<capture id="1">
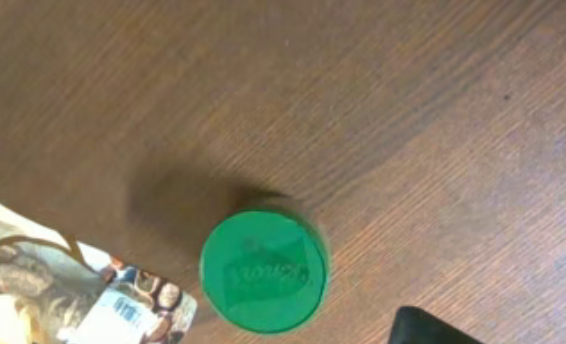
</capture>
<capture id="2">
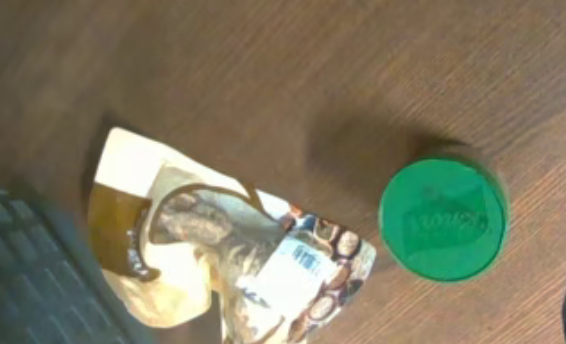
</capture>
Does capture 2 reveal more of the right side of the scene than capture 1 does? no
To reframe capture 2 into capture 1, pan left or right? right
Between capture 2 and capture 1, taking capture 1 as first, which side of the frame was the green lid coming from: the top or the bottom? the bottom
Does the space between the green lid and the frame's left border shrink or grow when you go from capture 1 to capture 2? grow
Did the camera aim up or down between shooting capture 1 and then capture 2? down
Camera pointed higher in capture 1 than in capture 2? yes
